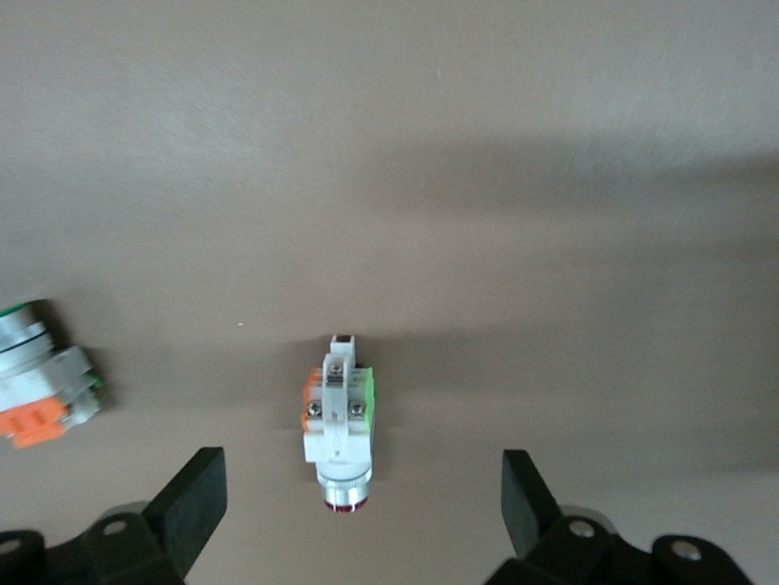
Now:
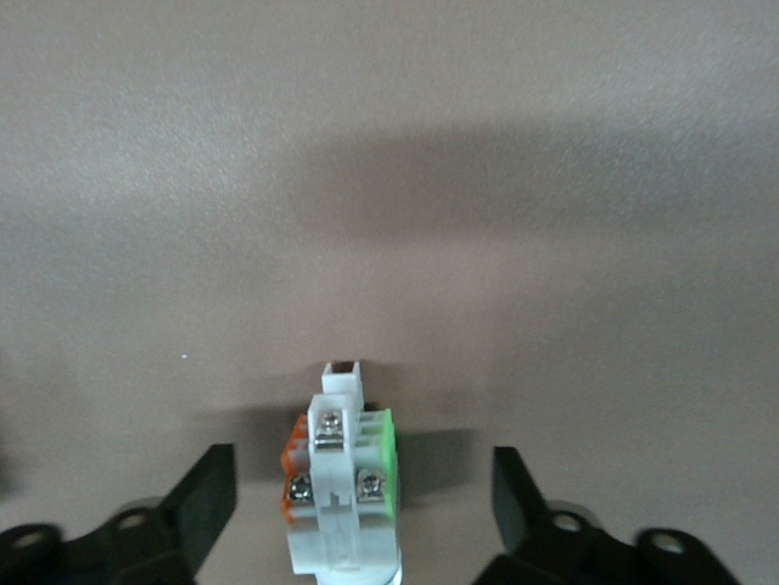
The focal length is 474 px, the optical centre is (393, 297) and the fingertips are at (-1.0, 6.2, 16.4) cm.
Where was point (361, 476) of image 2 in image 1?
[351, 404]
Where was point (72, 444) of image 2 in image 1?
[159, 375]
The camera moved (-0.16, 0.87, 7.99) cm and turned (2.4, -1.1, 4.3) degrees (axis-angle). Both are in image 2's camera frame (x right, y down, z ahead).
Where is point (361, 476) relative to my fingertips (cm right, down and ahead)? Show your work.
Match in image 1: (351, 404)
Lens distortion: small
With the camera's turn undone = (351, 404) rotated by (-2.4, 1.1, -4.3) degrees = (369, 427)
Disparity in y = 427 − 476 = -49 px
Pixels from centre = 427 − 297 = 130 px
Depth = (focal length × move down − pixels from centre × move ahead) / disparity = (474 × 0.87 − 130 × 7.99) / (-49) = (412.38 − 1038.7) / (-49) = -626.32 / (-49) = 12.8 cm
Right of the camera = (x − centre x) × depth / focal length = (361 − 393) × 12.8 / 474 = -0.9 cm
Down from the camera = (y − centre y) × depth / focal length = (476 − 297) × 12.8 / 474 = 4.8 cm
From the fingertips = (right, down, depth) − fingertips = (-0.9, 4.8, 12.8) − (-1.0, 6.2, 16.4) = (0.1, -1.4, -3.6) cm
Would the fingertips close on that exact spot? maybe
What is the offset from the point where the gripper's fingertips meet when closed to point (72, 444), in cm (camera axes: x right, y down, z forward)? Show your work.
Match in image 1: (159, 375)
Lens distortion: small
With the camera's turn undone = (159, 375) rotated by (-2.4, 1.1, -4.3) degrees = (175, 412)
Disparity in x = 175 − 72 = 103 px
Pixels from centre = 175 − 393 = -218 px
Depth = (focal length × move right − pixels from centre × move ahead) / disparity = (474 × (-0.16) − (-218) × 7.99) / 103 = (-75.84 − (-1741.82)) / 103 = 1665.98 / 103 = 16.2 cm
Right of the camera ≈ -11.2 cm
Down from the camera ≈ 5.0 cm
From the fingertips = (right, down, depth) − fingertips = (-11.2, 5.0, 16.2) − (-1.0, 6.2, 16.4) = (-10.2, -1.2, -0.2) cm
Would the fingertips close on that exact spot? no
